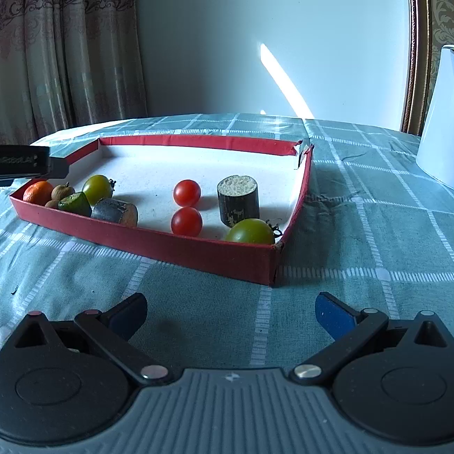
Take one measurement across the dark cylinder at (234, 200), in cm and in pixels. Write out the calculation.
Real span: about 3.2 cm
Edges: (218, 203), (258, 198)
Span in the image = sqrt((258 - 218)^2 + (203 - 198)^2) = 40 px
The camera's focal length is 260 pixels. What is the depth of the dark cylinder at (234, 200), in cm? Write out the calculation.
Depth = focal length * real span / span in the image = 260 * 3.2 / 40 = 20.8 cm
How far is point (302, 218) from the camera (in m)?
0.228
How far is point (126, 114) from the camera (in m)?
1.135
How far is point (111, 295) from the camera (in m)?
0.164
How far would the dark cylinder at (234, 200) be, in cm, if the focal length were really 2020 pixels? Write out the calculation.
Depth = focal length * real span / span in the image = 2020 * 3.2 / 40 = 161.6 cm
